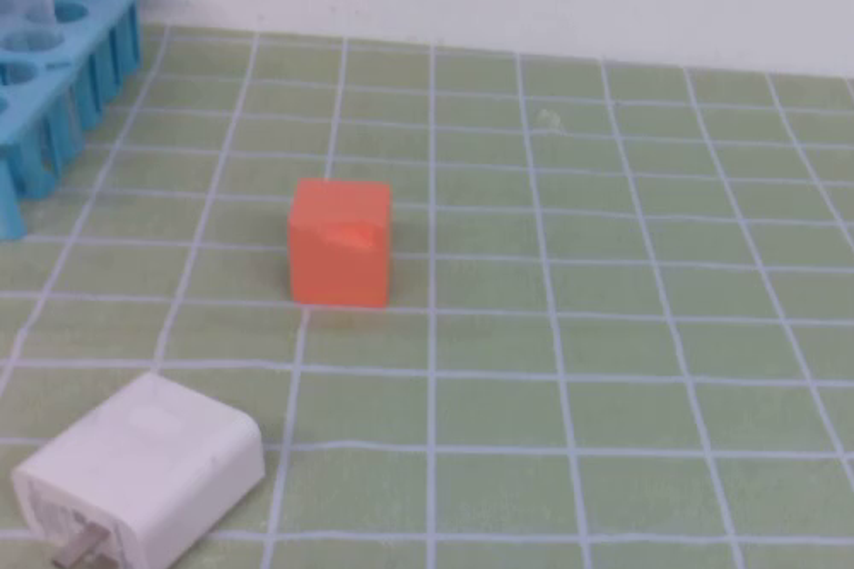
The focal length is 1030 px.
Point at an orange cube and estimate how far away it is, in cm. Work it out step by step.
Location: (340, 241)
Edges: (339, 180), (339, 306)
Span in the image = 306 - 180 = 126 px
Actual span: about 4.9 cm
Depth = focal length * actual span / span in the image = 1030 * 4.9 / 126 = 40.1 cm
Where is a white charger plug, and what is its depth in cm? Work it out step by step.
Location: (140, 475)
Edges: (90, 413), (190, 547)
Span in the image = sqrt((190 - 90)^2 + (547 - 413)^2) = 167 px
Actual span: about 5.0 cm
Depth = focal length * actual span / span in the image = 1030 * 5.0 / 167 = 30.8 cm
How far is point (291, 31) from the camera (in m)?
0.597
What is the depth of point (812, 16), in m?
0.610
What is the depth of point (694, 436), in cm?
37.5
